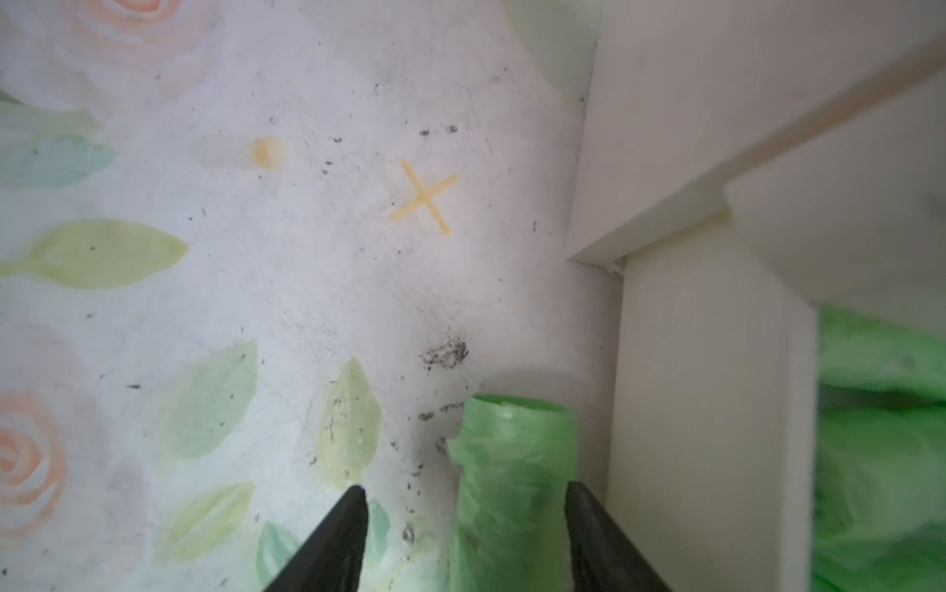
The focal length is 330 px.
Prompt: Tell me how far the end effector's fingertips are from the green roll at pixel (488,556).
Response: 0.6 inches

